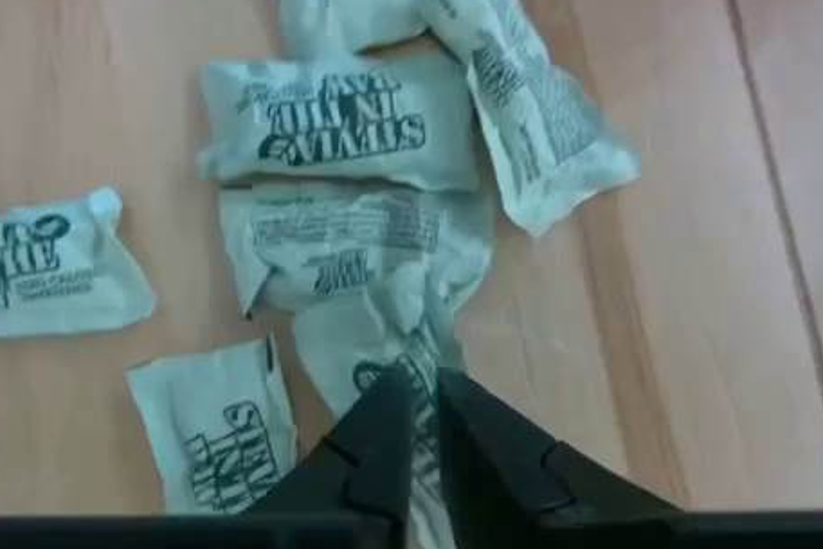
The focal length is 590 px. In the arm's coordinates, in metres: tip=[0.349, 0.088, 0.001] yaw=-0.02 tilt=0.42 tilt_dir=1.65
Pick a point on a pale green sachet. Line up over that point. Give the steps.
Pale green sachet: pixel (27, 272)
Where the gripper would land: (431, 393)
Error right in the picture: about -0.079 m
Error up in the picture: about 0.024 m
Picture right, in the arm's axes = (cos(yaw), sin(yaw)) = (cos(-0.02), sin(-0.02)) = (1.000, -0.020)
Picture up, in the arm's axes = (-sin(yaw), cos(yaw)) = (0.020, 1.000)
Move = error right * picture right + error up * picture up = -0.079 * (1.000, -0.020) + 0.024 * (0.020, 1.000) = (-0.079, 0.026) m
Target = tip + move = (0.349, 0.088) + (-0.079, 0.026) = (0.270, 0.114) m
Distance to move = sqrt((-0.079)^2 + 0.026^2) = 0.083 m
Already lined up (within 0.02 m)? 0.083 >= 0.02, so no
